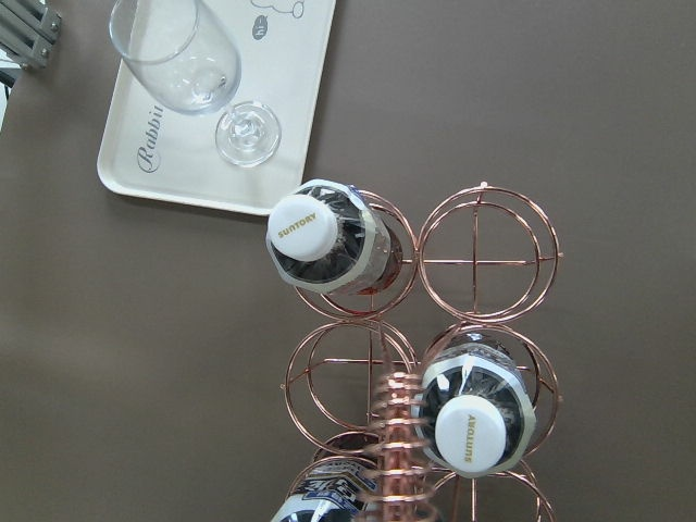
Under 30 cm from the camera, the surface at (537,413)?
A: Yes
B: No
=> B: No
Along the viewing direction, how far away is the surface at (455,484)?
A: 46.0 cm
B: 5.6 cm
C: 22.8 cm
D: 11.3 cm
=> A: 46.0 cm
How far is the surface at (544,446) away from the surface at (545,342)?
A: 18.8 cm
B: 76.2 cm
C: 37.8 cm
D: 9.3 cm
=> D: 9.3 cm
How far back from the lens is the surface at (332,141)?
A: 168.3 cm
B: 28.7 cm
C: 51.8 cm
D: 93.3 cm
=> C: 51.8 cm
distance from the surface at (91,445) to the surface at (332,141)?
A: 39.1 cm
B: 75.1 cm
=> A: 39.1 cm
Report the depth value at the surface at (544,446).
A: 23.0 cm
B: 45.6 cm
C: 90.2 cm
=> B: 45.6 cm
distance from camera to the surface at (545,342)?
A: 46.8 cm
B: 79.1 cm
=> A: 46.8 cm
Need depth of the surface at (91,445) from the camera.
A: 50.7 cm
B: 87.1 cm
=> A: 50.7 cm
